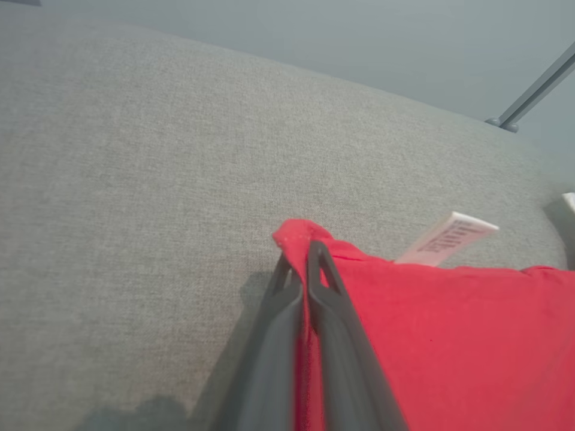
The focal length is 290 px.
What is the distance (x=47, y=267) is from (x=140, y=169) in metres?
0.06

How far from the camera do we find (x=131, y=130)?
0.17m

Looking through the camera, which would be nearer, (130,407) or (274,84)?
(130,407)

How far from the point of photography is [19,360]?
9.6cm

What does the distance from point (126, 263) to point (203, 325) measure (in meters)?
0.04

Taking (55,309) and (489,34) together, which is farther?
(489,34)

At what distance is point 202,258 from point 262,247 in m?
0.03

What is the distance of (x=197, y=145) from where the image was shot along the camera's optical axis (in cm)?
17.8

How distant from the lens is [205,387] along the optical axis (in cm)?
10.7

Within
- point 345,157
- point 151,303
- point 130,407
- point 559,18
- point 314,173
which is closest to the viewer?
point 130,407

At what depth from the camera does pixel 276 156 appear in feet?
0.63

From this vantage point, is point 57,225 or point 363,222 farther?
point 363,222

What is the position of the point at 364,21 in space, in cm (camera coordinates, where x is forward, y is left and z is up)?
(51.8, -13.5, 34.1)

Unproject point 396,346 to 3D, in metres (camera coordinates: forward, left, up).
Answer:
(0.128, -0.049, -0.060)

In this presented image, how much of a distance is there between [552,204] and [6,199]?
43.1cm

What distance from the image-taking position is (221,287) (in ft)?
0.43

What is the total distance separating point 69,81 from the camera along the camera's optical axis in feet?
0.59

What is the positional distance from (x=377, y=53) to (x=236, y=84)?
444mm

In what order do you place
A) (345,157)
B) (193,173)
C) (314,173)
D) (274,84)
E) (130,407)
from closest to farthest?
(130,407) < (193,173) < (314,173) < (345,157) < (274,84)

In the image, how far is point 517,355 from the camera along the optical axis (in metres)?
0.14

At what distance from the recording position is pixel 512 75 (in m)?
0.60

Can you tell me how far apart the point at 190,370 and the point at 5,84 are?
181mm

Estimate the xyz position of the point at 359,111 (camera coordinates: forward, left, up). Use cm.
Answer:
(27.2, -6.6, 9.6)
